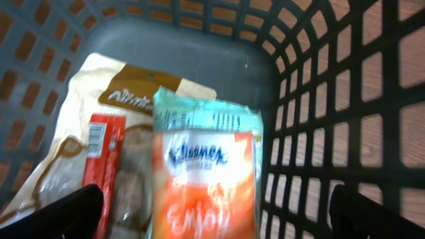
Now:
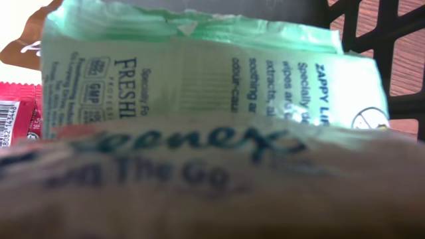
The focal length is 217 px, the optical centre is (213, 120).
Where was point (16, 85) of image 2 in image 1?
[105, 115]
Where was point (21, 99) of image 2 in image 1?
[108, 122]
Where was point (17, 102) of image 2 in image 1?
[106, 123]
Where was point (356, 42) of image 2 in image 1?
[290, 94]
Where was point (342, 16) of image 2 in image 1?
[285, 79]
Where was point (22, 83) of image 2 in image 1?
[108, 114]
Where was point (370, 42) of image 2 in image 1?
[294, 95]
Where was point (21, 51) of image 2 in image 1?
[108, 97]
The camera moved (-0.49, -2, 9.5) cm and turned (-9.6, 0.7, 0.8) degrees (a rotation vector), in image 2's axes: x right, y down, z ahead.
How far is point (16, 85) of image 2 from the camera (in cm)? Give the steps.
Match in image 1: (105, 115)
Lens distortion: small
With the camera's turn undone = (105, 115) rotated by (9.6, -0.7, -0.8) degrees = (99, 80)
Parallax in x = 99 − 16 = 83 px
Pixels from centre = 99 − 213 = -114 px
Depth = (focal length × move right − pixels from centre × move ahead) ÷ parallax = (217 × (-0.49) − (-114) × 9.5) ÷ 83 = (-106.33 − (-1083)) ÷ 83 = 976.67 ÷ 83 = 11.8 cm
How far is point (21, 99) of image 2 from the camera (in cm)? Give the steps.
Match in image 1: (108, 122)
Lens distortion: small
With the camera's turn undone = (108, 122) rotated by (9.6, -0.7, -0.8) degrees = (103, 87)
Parallax in x = 103 − 21 = 82 px
Pixels from centre = 103 − 213 = -110 px
Depth = (focal length × move right − pixels from centre × move ahead) ÷ parallax = (217 × (-0.49) − (-110) × 9.5) ÷ 82 = (-106.33 − (-1045)) ÷ 82 = 938.67 ÷ 82 = 11.4 cm
